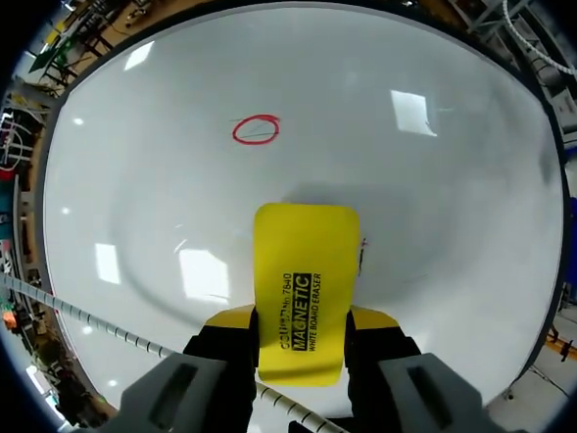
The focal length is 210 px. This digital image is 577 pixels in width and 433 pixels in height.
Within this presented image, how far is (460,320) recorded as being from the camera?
11.7 cm

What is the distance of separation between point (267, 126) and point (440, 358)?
24.4cm

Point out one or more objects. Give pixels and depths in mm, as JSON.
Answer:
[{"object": "whiteboard", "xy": [131, 175], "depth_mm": 131}, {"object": "red circle", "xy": [256, 128], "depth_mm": 125}, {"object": "yellow eraser", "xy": [307, 293], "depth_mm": 85}]

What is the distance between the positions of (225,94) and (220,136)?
0.114 ft

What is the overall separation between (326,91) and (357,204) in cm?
8.0

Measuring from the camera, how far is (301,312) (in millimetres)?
85

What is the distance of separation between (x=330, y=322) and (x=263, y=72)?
0.165m

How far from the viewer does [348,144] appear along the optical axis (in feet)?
0.399

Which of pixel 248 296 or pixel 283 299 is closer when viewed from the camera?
pixel 283 299

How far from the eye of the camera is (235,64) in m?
0.126

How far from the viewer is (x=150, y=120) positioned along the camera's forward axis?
13.0cm

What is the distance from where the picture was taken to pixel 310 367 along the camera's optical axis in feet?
0.275

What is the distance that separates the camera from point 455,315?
0.385ft

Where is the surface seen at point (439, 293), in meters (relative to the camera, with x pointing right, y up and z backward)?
(0.114, -0.059, -0.119)

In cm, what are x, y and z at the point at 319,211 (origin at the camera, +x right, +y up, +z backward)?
(1.3, 0.2, -8.9)

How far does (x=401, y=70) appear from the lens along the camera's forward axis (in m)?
0.118

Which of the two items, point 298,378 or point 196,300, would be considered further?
point 196,300
